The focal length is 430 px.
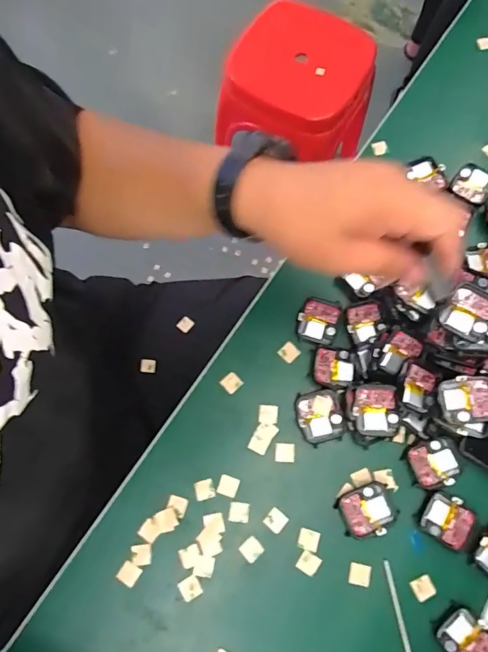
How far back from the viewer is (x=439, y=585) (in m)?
0.348

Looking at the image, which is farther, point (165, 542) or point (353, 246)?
point (165, 542)

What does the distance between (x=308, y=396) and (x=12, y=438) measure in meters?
0.234

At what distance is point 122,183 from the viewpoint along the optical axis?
13.41 inches

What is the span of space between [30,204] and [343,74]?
779 millimetres

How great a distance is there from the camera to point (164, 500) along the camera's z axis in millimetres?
368

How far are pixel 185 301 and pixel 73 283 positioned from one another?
0.134 metres

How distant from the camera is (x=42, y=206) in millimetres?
310

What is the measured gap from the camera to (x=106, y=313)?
0.504m

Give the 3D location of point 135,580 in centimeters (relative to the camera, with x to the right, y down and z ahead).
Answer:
(-8.9, 20.9, 35.2)

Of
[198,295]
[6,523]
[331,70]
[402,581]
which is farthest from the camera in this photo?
[331,70]

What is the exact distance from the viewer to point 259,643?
0.339 metres

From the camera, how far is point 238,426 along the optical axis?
15.21 inches

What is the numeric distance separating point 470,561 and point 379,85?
1581 millimetres

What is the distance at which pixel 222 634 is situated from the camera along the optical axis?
34.0 centimetres

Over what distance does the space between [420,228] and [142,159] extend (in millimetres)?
211

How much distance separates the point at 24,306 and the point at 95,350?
0.722ft

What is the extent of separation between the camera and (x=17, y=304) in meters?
0.260

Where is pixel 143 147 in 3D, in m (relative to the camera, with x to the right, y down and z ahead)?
(-0.079, -0.140, 0.336)

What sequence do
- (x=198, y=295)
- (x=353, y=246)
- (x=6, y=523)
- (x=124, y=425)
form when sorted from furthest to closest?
1. (x=198, y=295)
2. (x=124, y=425)
3. (x=6, y=523)
4. (x=353, y=246)

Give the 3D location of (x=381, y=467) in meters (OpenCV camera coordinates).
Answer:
(0.120, 0.123, 0.373)

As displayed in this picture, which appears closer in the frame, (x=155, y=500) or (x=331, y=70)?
(x=155, y=500)

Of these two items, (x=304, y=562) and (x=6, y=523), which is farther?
(x=304, y=562)
